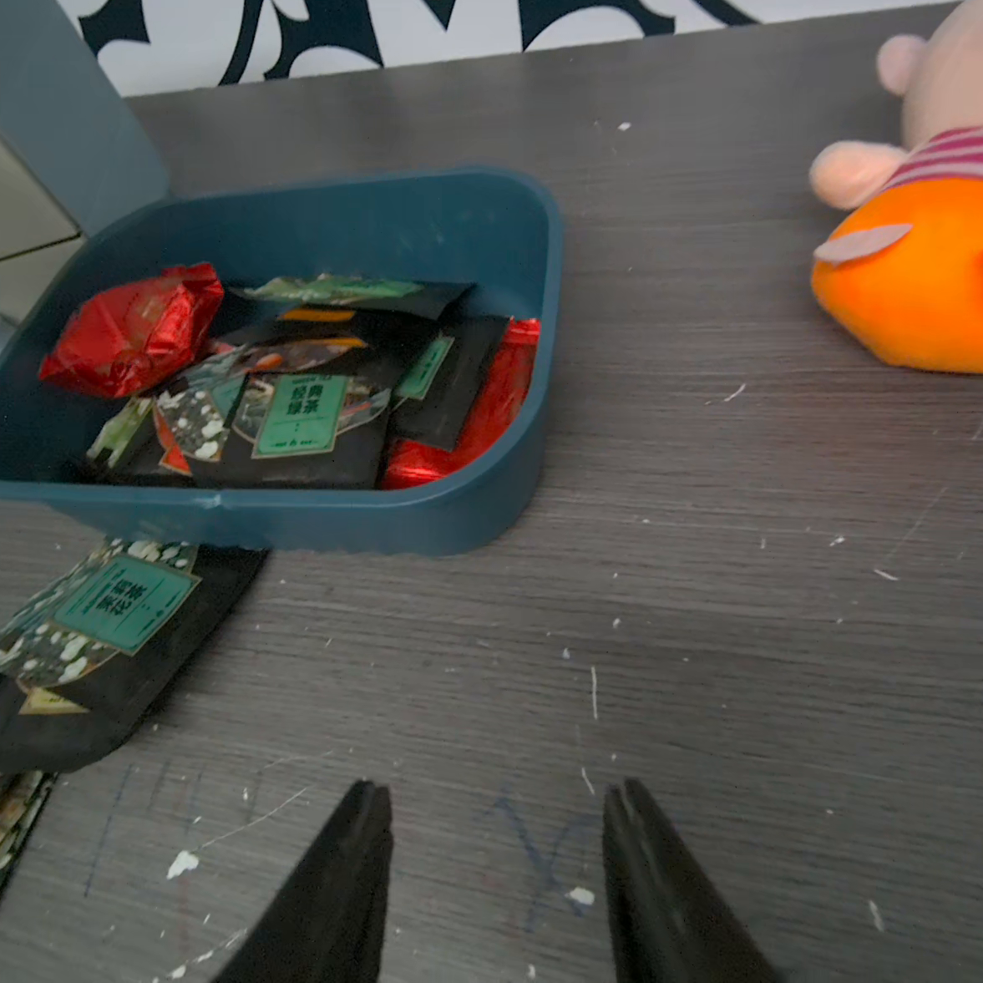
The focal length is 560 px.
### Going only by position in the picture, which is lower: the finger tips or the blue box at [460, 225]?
In the picture, the finger tips appear lower than the blue box at [460, 225].

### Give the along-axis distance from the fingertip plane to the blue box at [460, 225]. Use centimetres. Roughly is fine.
Estimated 23 centimetres.

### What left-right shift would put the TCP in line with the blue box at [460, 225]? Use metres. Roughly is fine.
Approximately 0.03 metres left.

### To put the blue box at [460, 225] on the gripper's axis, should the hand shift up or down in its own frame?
It's up in the gripper's frame.

